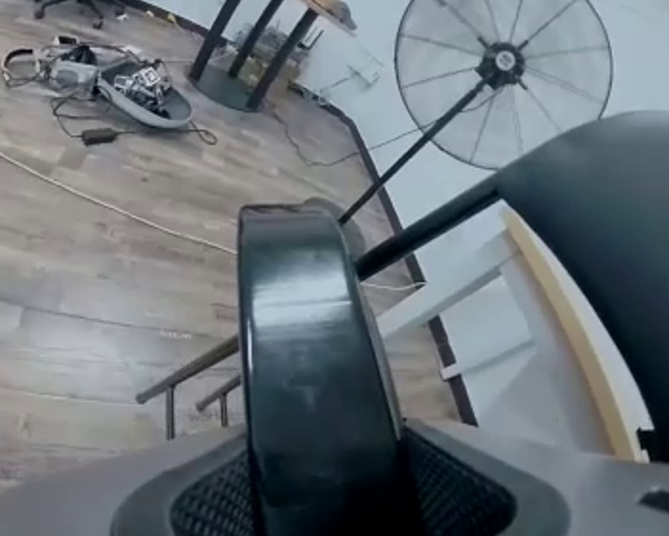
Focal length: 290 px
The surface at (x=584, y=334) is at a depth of 31.1 cm.
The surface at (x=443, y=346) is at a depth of 149.3 cm.
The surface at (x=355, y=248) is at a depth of 148.3 cm.
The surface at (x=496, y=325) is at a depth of 131.2 cm.
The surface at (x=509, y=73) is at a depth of 86.3 cm.
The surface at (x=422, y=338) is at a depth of 148.1 cm.
